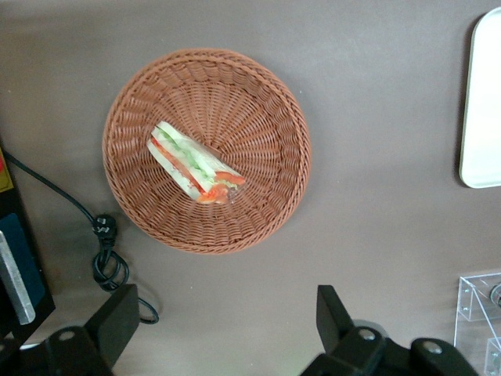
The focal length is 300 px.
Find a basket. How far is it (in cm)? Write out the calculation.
Pixel: (274, 103)
Edge pixels: (102, 151), (310, 151)
Size in pixels = 310 - 102 = 208 px
Actual size ≈ 28.8 cm
Depth = focal length · actual size / size in pixels = 300 · 28.8 / 208 = 41.5 cm
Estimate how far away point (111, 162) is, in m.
0.425
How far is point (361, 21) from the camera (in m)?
0.433
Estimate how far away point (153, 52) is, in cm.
43.7
